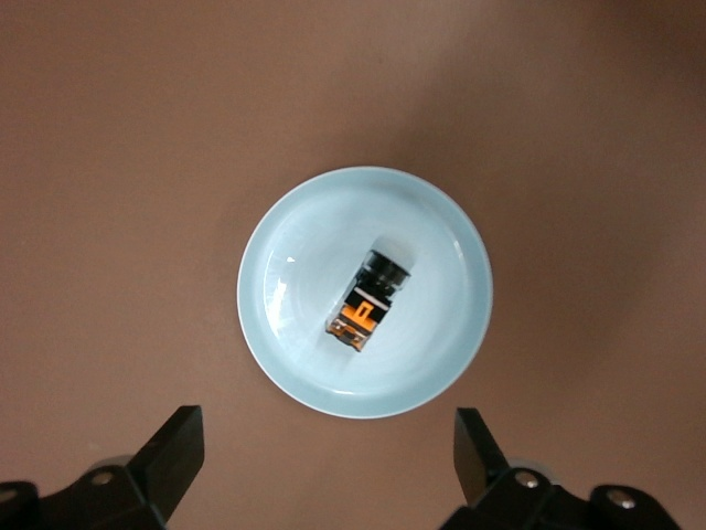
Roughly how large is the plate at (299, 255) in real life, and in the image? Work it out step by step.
Real span ≈ 18.6 cm
Opposite edges: (237, 293), (491, 293)
Apparent span = 491 − 237 = 254 px
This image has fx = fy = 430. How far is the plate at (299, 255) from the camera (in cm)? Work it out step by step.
Depth = focal length × real span / apparent span = 430 × 18.6 / 254 = 31.5 cm
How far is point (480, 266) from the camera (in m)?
0.316
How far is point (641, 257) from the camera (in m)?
0.336
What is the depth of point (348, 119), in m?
0.313
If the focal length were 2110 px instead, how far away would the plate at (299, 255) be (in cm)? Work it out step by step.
Depth = focal length × real span / apparent span = 2110 × 18.6 / 254 = 154.5 cm
